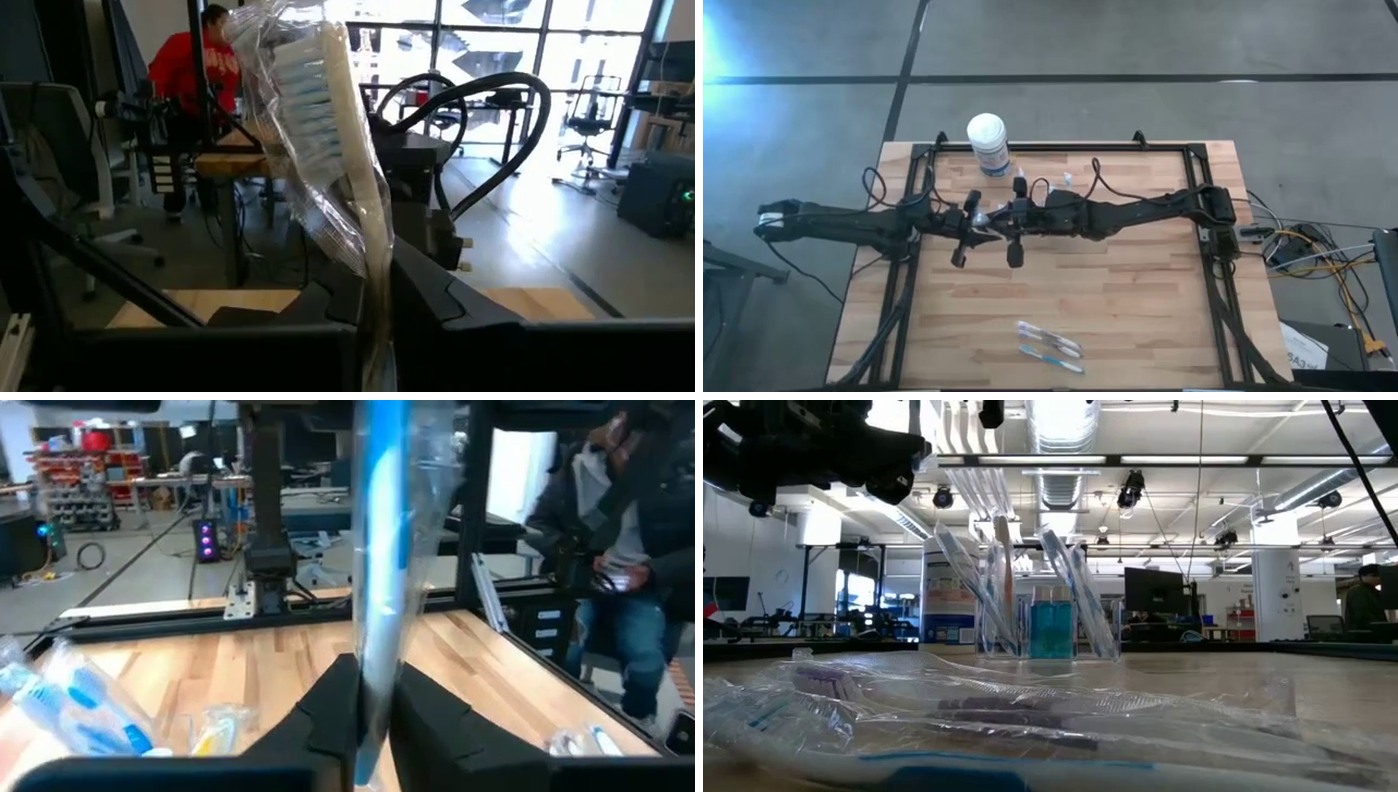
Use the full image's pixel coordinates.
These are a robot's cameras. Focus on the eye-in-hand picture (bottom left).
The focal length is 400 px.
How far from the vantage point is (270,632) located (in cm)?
69.3

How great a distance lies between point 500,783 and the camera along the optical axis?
0.046 meters

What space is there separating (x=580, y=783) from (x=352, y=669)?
0.063 metres

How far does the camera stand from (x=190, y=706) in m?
0.493

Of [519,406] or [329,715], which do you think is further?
[519,406]

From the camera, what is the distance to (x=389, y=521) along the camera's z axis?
0.080 meters

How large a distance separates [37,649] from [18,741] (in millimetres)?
234

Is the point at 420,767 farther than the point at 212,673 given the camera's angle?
No

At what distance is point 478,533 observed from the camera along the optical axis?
2.341 feet

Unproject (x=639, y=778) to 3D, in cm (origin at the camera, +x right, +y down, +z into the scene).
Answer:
(2.6, 1.6, 3.6)

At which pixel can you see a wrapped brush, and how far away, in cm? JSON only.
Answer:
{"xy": [383, 524], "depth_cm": 8.0}

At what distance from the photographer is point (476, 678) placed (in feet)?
1.841

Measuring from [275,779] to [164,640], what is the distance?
2.308 feet

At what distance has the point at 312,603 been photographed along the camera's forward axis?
0.762 metres

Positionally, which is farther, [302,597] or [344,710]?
[302,597]

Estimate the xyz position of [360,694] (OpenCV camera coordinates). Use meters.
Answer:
(0.003, 0.022, 0.092)

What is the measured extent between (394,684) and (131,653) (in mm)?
652

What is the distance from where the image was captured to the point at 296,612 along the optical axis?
72.2 centimetres
